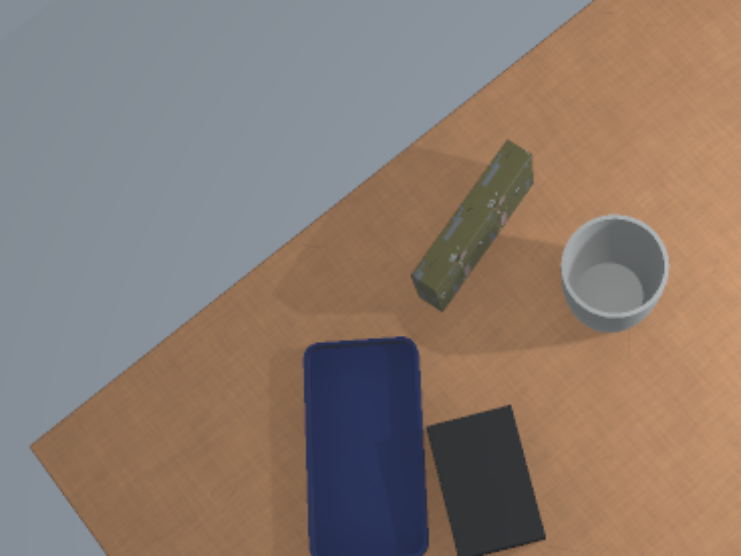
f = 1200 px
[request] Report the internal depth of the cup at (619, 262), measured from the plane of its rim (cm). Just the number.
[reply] 10.1
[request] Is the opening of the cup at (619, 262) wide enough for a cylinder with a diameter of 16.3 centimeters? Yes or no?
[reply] No
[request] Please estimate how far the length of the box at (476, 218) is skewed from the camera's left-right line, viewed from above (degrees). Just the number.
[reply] 54
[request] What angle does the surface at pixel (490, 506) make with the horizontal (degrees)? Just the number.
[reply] 0
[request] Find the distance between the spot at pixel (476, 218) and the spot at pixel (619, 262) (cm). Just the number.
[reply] 15.4
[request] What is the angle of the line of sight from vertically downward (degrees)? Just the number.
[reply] 18
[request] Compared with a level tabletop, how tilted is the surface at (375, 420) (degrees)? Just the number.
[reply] 0
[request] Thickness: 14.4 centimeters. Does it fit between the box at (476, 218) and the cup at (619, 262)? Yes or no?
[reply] No
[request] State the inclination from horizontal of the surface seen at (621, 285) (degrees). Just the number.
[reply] 0
